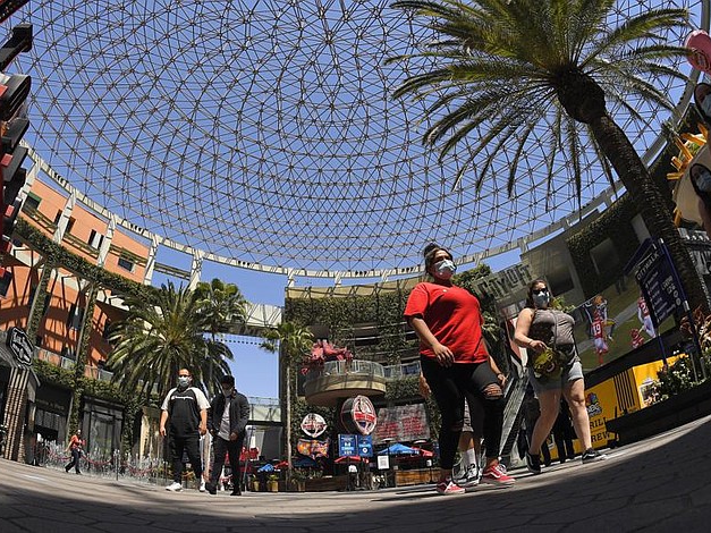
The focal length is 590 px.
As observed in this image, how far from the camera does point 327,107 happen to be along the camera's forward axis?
45.1 meters

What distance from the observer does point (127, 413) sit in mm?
42855

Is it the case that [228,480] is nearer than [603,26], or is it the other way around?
[603,26]

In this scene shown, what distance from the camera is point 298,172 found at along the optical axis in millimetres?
50341

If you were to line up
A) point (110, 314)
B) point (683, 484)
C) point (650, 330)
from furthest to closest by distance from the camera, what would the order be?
1. point (110, 314)
2. point (650, 330)
3. point (683, 484)

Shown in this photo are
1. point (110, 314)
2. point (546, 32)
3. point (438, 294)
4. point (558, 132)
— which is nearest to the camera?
point (438, 294)

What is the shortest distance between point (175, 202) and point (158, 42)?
51.0 feet

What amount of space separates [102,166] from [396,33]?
2528cm

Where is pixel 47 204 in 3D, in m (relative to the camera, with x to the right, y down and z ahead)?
(-21.36, -4.28, 40.57)

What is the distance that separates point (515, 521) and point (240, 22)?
133 feet

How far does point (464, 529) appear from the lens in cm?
249

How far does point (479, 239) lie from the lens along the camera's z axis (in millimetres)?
55550

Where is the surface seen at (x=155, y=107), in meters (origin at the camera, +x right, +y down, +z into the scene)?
(-14.86, -11.86, 43.73)

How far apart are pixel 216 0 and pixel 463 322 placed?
37411 millimetres

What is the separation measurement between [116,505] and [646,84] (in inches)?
688

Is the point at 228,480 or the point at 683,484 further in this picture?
the point at 228,480

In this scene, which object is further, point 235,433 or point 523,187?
point 523,187

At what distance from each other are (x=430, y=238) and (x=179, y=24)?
28802 millimetres

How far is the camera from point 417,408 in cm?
4655

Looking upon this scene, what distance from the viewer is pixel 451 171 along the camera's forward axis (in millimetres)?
49905

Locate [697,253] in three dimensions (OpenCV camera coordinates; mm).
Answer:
(15755, -600, 27405)

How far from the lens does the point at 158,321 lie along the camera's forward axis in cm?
3738

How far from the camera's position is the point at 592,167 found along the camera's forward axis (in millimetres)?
46023
